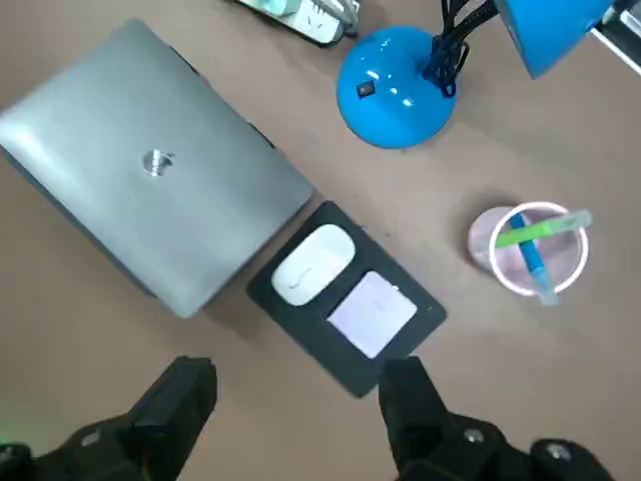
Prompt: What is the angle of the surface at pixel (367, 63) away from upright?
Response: 85 degrees

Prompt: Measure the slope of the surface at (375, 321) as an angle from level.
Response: 2 degrees

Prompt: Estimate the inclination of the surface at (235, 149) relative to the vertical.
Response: 70 degrees

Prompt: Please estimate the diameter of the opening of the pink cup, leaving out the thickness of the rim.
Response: 83 mm

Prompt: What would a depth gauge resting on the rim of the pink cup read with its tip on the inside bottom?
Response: 90 mm

